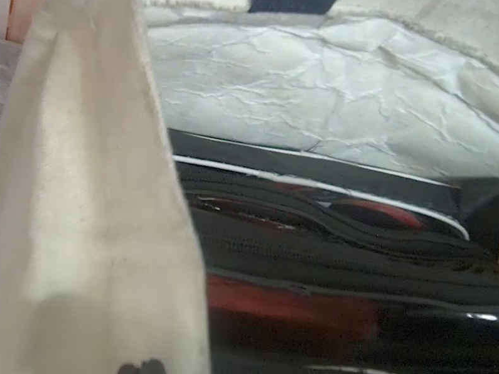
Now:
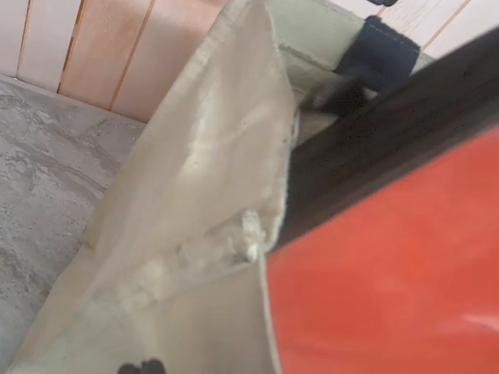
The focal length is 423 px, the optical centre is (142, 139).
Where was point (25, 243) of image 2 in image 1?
out of view
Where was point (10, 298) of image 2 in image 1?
out of view
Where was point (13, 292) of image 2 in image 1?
out of view
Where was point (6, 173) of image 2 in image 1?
out of view
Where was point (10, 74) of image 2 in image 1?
out of view
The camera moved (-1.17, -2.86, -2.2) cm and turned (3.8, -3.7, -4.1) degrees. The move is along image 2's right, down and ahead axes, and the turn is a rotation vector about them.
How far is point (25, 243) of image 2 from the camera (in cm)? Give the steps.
Same point in image 1: out of view, so can't triangulate
Depth by eye ≈ 35.0 cm
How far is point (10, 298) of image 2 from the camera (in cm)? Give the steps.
Same point in image 1: out of view, so can't triangulate
Depth by eye ≈ 32.0 cm
